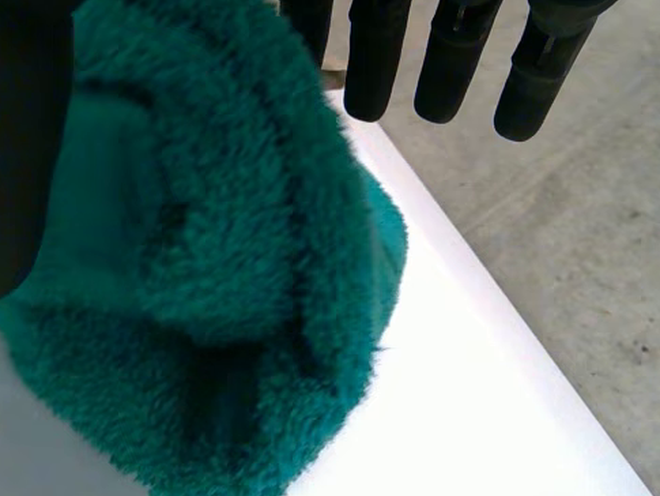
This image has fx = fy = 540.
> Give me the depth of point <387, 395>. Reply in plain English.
In this image, the depth of point <387, 395> is roughly 243 mm.
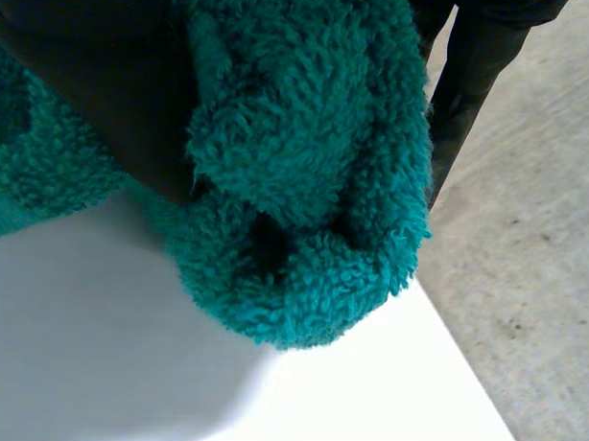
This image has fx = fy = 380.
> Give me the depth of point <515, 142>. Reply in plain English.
In this image, the depth of point <515, 142> is roughly 518 mm.
